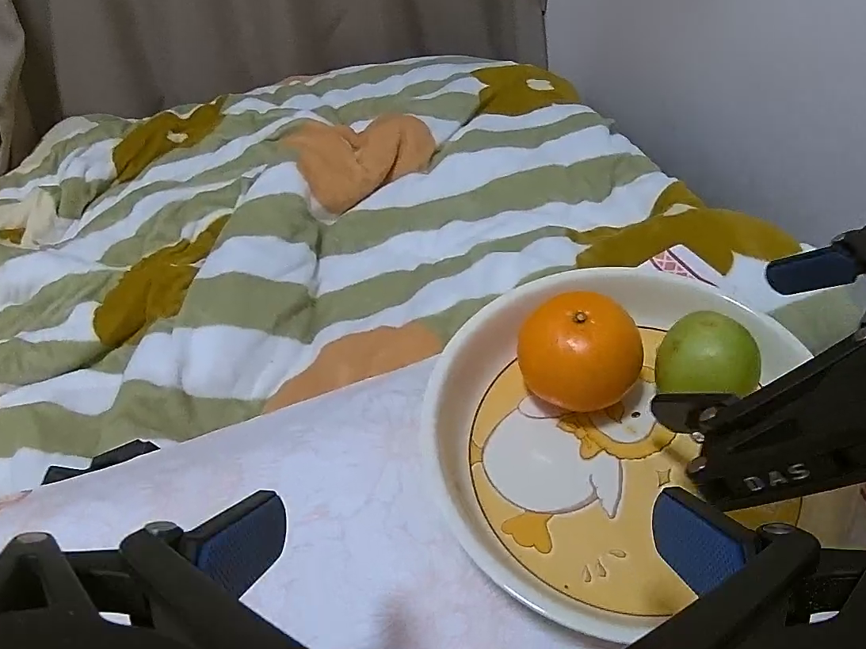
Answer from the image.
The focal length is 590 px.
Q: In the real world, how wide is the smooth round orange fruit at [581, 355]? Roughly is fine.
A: 2 in
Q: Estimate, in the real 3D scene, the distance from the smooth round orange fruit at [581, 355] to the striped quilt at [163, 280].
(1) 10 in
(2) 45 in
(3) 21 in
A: 3
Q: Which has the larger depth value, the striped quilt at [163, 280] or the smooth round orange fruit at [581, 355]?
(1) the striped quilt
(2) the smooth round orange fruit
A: 1
